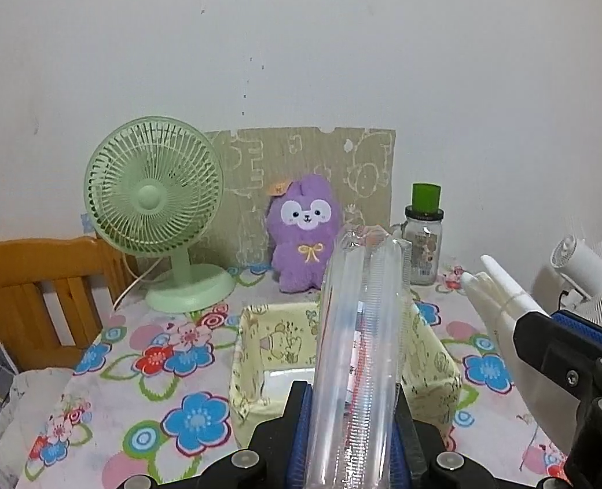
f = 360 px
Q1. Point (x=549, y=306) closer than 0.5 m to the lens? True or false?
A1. False.

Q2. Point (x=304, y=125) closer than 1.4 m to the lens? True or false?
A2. True.

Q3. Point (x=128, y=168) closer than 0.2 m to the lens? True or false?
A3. False.

